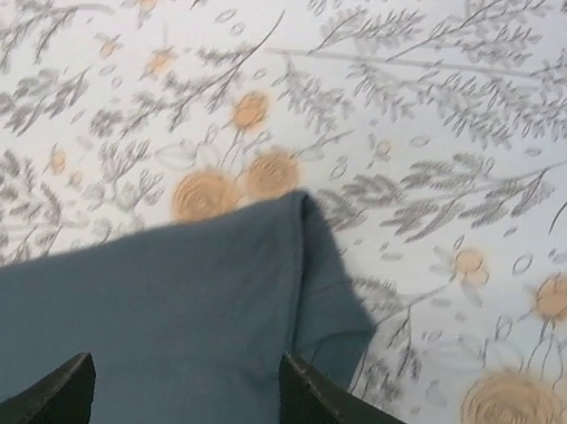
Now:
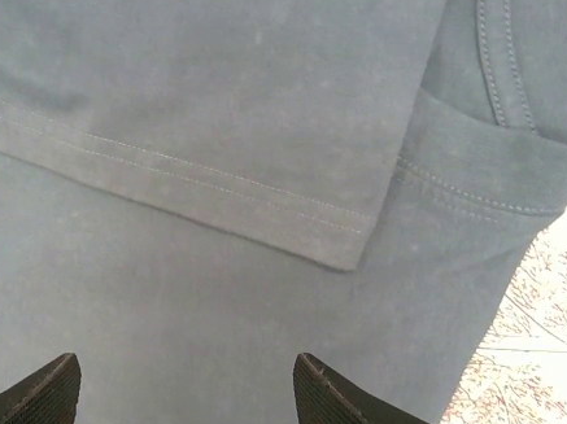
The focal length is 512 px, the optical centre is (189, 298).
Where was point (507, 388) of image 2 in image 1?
out of view
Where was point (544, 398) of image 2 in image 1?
out of view
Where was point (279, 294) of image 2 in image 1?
out of view
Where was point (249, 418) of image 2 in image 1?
out of view
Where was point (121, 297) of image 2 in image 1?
out of view
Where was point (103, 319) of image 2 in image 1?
out of view
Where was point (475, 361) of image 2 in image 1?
out of view
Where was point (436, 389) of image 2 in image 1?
out of view
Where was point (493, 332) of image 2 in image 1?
out of view
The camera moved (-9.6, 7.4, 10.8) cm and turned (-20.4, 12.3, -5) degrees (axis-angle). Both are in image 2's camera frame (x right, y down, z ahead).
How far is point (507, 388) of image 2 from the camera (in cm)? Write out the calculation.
Same point in image 1: out of view, so can't triangulate
Estimated depth ≈ 20.3 cm
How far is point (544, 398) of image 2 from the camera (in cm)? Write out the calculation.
Same point in image 1: out of view, so can't triangulate
Estimated depth ≈ 20.1 cm
